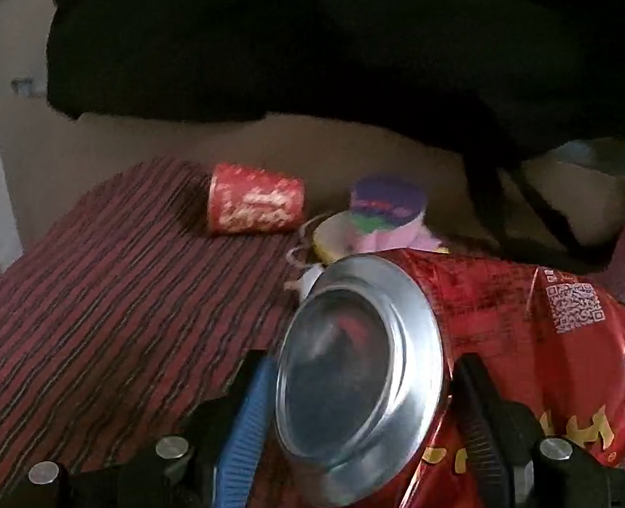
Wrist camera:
The distance between the lens and the spot at (249, 119) is 0.45 metres.
In this photo, of the spot at (543, 55) and the spot at (595, 370), the more distant one is the spot at (543, 55).
Of the pair the spot at (97, 401) and the spot at (401, 154), the one farther out is the spot at (401, 154).
